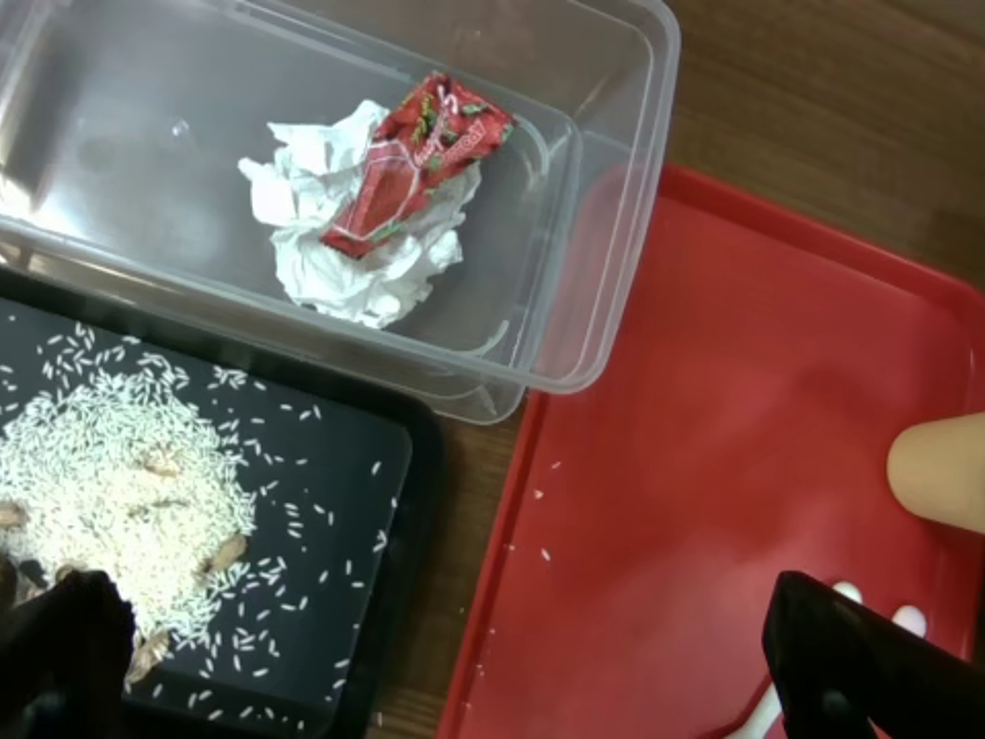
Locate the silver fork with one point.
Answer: I can't answer that: there isn't a silver fork in the photo.
Point to a red wrapper, then give the depth in centimeters.
Answer: (417, 152), 34cm
